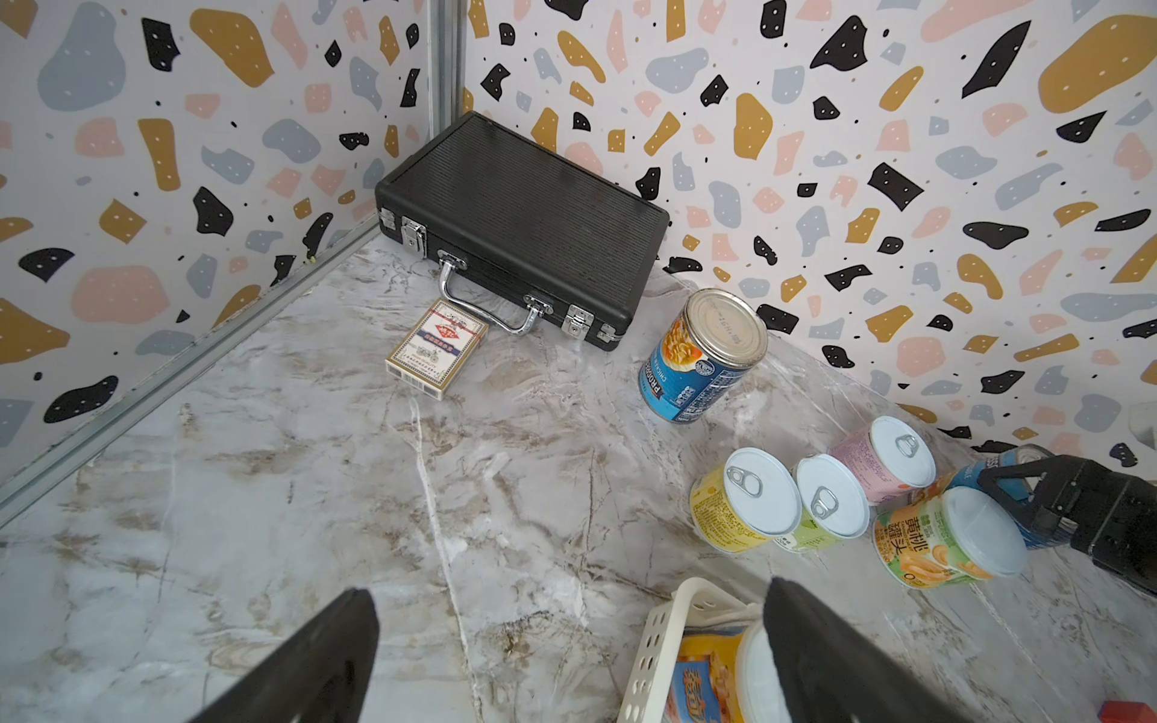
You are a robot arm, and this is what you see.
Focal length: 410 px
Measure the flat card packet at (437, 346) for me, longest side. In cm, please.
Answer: Around 8.8 centimeters
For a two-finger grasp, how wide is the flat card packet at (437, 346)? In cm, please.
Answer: Around 5.9 centimeters
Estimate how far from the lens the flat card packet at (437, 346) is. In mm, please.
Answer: Around 389 millimeters
